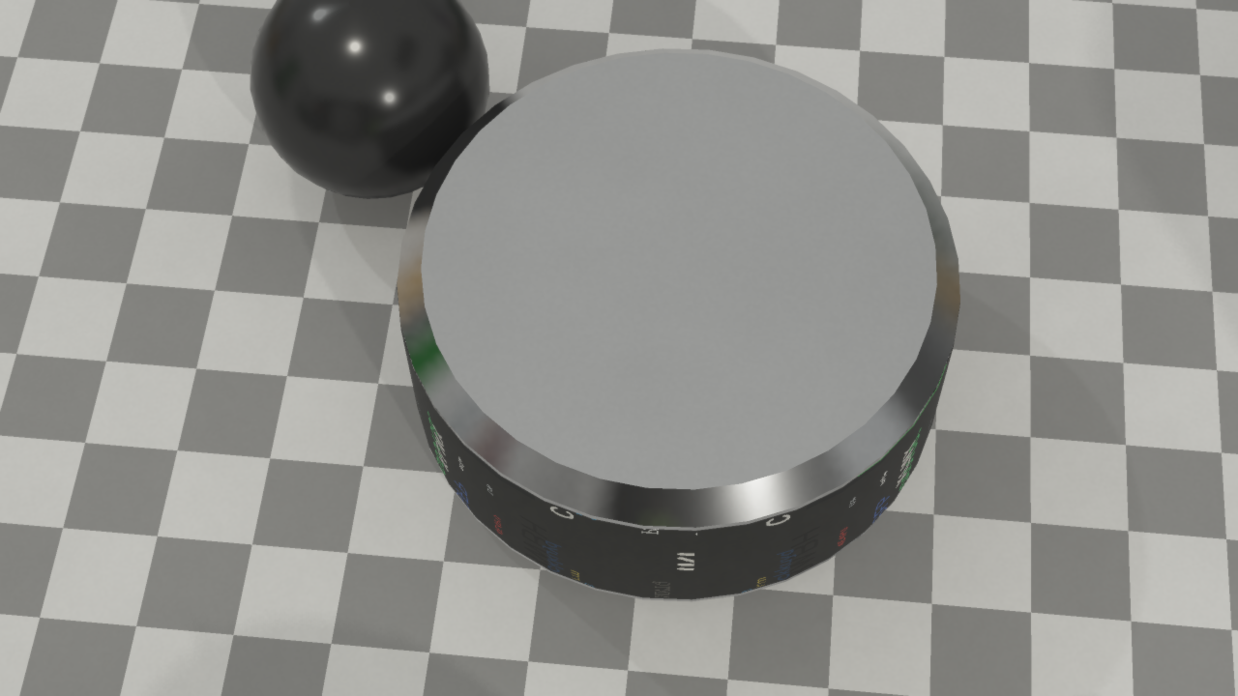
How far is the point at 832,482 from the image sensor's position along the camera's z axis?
11.12 inches

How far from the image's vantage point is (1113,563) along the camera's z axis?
310mm

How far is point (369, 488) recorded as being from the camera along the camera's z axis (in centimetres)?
31.8

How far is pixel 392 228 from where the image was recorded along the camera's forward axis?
343 mm

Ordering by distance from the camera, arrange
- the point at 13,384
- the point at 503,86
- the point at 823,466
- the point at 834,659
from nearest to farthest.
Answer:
the point at 823,466 → the point at 834,659 → the point at 13,384 → the point at 503,86

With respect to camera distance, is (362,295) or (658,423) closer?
(658,423)

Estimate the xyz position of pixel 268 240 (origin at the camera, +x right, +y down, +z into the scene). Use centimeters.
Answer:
(-6.0, -1.9, 34.2)

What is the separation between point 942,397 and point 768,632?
0.051 metres

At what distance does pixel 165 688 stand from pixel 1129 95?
0.637 feet

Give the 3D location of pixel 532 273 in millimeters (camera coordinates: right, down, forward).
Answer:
(-13, -11, 297)

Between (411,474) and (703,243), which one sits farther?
(411,474)

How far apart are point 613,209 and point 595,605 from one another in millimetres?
61

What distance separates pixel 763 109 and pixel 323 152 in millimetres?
71

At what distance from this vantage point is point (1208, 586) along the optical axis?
308mm

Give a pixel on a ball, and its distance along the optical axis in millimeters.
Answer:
(368, 89), 314 millimeters

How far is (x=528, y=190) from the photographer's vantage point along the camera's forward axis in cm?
30.4

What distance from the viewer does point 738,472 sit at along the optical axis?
0.918 ft

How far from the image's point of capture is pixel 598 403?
0.285m
